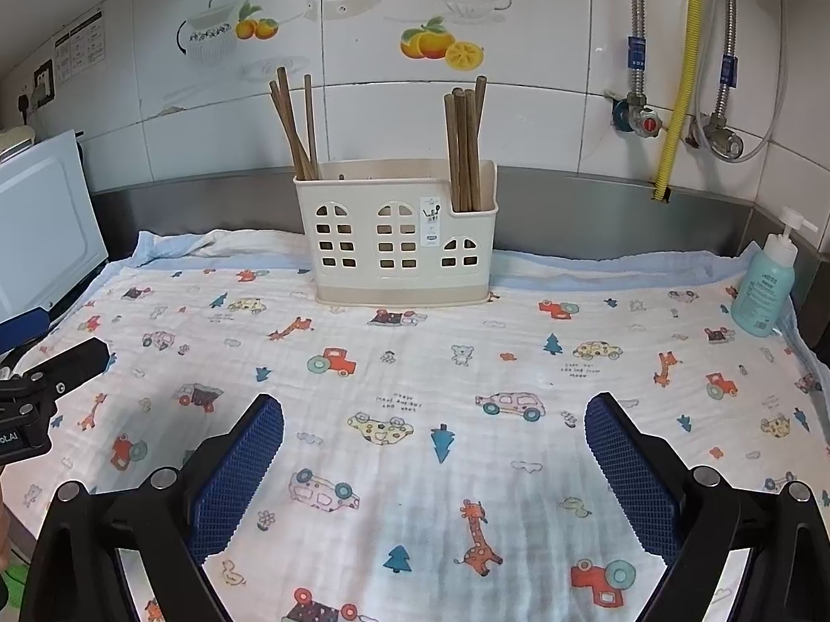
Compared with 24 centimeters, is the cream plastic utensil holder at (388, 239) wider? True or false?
False.
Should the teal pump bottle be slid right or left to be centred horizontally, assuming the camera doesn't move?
left
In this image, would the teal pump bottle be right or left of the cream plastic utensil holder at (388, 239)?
right
